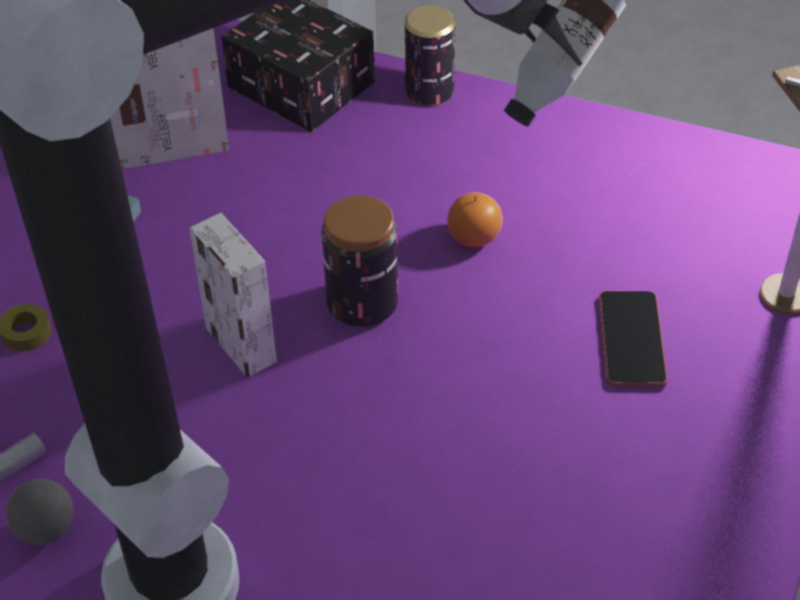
1. In this picture, how far from the camera is the box seen at (x=299, y=61)?
1.89 metres
2. In this picture, how far from the camera is the jar seen at (x=360, y=260)?
1.60 metres
3. In this picture, how far from the camera is the ball seen at (x=39, y=511)?
1.45 metres
4. In this picture, how far from the camera is the surface at (x=130, y=549)?
1.36 metres
5. In this picture, how far from the camera is the surface at (x=351, y=42)?
1.91 metres
